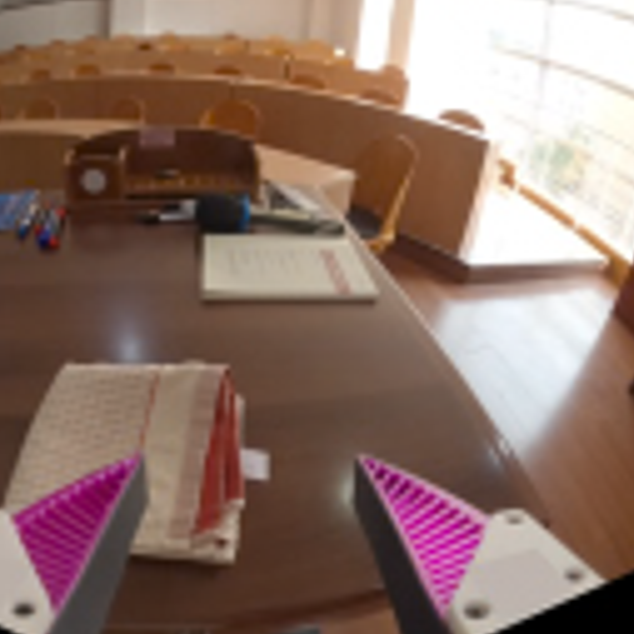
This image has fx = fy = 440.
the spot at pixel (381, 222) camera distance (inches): 87.8
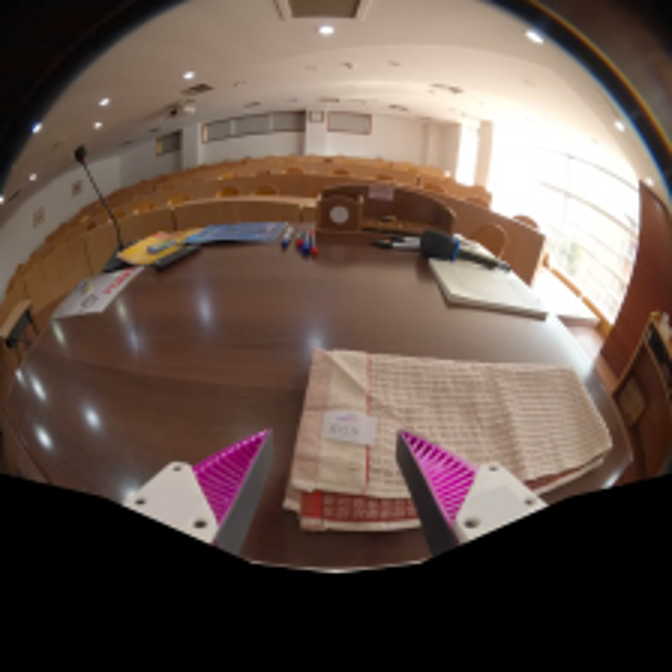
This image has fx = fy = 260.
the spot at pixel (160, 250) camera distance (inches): 23.4
